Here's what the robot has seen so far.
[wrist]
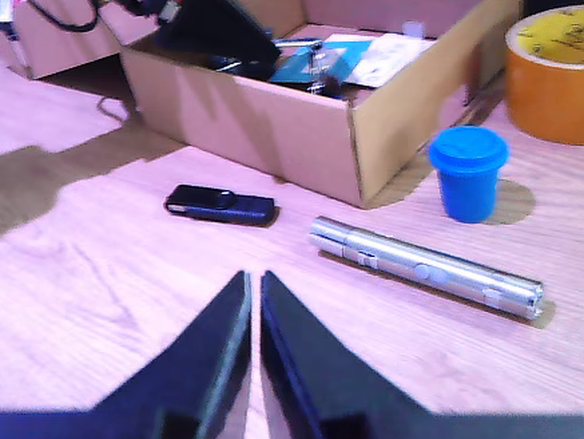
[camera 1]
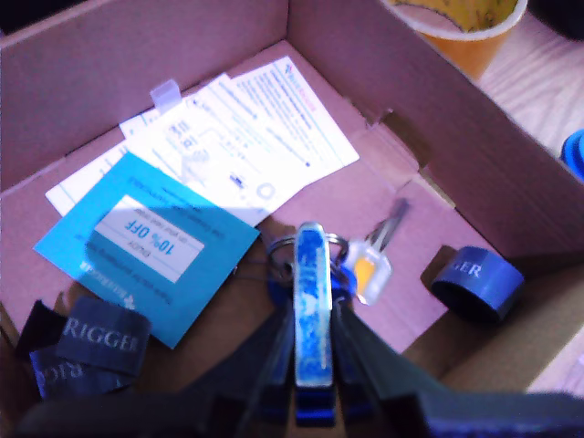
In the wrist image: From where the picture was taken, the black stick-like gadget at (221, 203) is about 36.0 cm away.
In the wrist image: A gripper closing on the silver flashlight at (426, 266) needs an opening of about 1.8 cm.
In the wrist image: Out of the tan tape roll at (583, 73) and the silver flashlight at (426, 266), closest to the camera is the silver flashlight.
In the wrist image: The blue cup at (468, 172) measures 3.2 cm across.
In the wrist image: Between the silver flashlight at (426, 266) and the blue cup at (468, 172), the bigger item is the silver flashlight.
